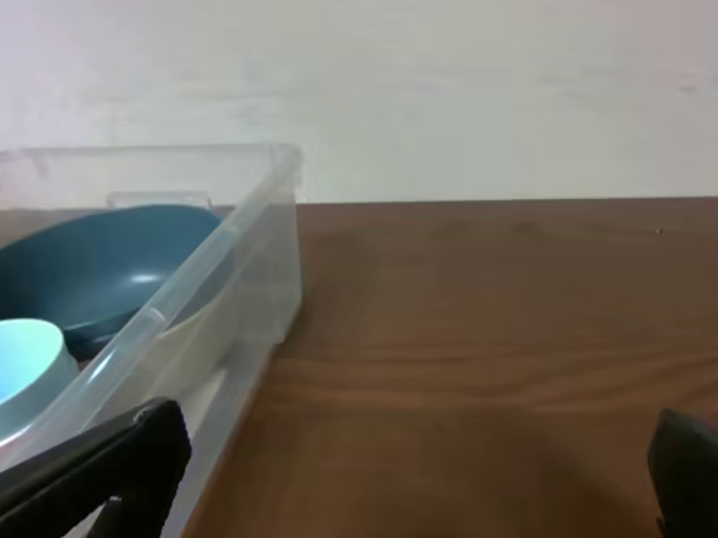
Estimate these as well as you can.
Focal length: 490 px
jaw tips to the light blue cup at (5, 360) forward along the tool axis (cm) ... 12.0
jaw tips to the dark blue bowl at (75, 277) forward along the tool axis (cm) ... 26.0
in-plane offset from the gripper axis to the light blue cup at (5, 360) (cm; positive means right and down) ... (-19.8, 6.8)
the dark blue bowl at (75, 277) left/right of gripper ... left
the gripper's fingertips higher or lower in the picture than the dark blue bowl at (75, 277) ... lower
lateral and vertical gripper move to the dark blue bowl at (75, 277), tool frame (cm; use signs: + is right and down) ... (-26.0, 9.0)
